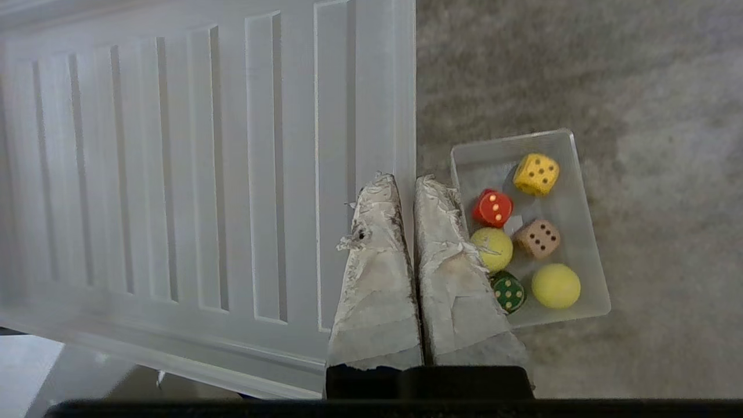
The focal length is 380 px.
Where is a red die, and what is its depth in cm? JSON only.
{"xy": [493, 208], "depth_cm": 55.8}
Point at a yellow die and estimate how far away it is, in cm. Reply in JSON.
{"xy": [536, 174], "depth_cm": 56.1}
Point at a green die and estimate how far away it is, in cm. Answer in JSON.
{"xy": [509, 292], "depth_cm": 54.1}
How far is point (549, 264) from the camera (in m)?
0.558
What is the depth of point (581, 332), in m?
0.583
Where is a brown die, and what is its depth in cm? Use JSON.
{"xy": [538, 239], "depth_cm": 55.1}
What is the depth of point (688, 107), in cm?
61.9
